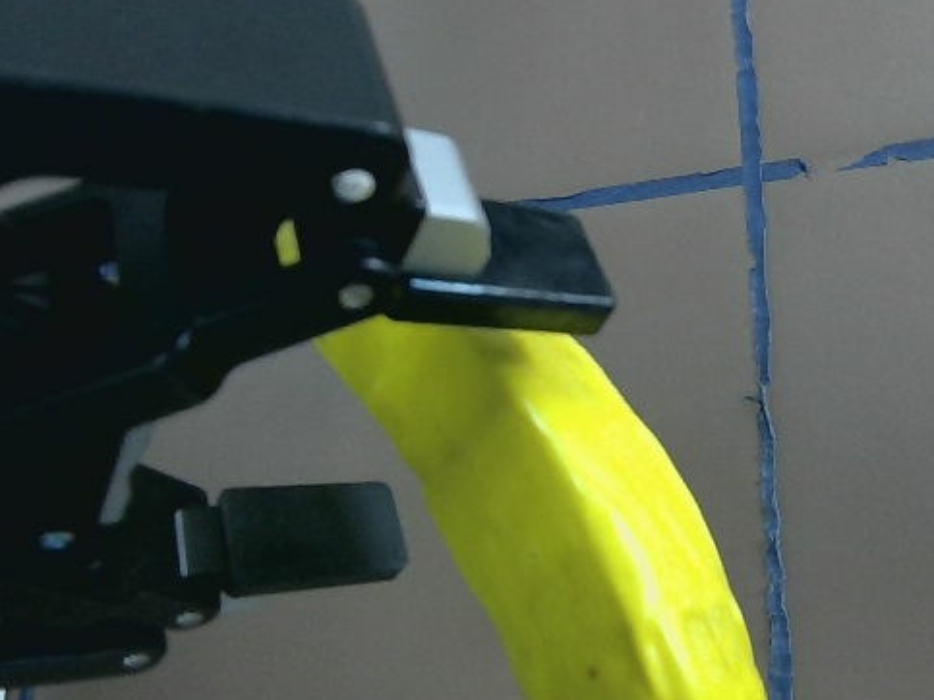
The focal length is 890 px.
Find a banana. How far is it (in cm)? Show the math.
Location: (571, 532)
Edge pixels: (479, 602), (690, 493)
Apparent size = sqrt((690 - 479)^2 + (602 - 493)^2) = 237 px
Real size: about 3.7 cm
Depth = focal length * real size / apparent size = 890 * 3.7 / 237 = 13.9 cm
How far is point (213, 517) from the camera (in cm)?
17.6
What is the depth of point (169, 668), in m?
0.453
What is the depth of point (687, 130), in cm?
44.5
